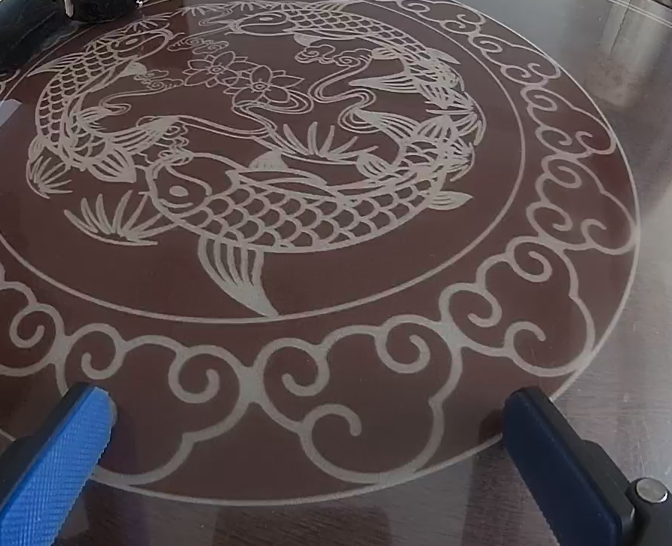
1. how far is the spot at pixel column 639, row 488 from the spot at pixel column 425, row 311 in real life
Just about 8.0 cm.
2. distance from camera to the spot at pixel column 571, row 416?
11.6 cm or so.
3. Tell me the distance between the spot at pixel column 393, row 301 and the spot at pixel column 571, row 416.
That's roughly 6.4 cm.
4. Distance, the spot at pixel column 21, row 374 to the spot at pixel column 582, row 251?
About 18.9 cm apart.
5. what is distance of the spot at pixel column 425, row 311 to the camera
The camera is 13.3 cm from the spot at pixel column 425, row 311.
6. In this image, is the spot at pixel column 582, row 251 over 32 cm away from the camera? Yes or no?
No
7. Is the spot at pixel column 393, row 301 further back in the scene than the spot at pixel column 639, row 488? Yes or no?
Yes
